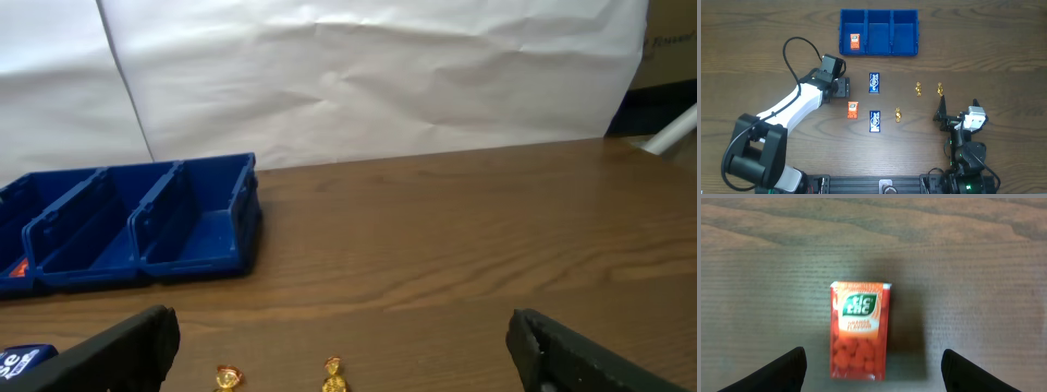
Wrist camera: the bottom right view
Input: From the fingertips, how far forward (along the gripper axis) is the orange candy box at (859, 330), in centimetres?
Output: approx. 1.8cm
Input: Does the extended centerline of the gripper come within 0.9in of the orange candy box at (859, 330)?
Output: yes
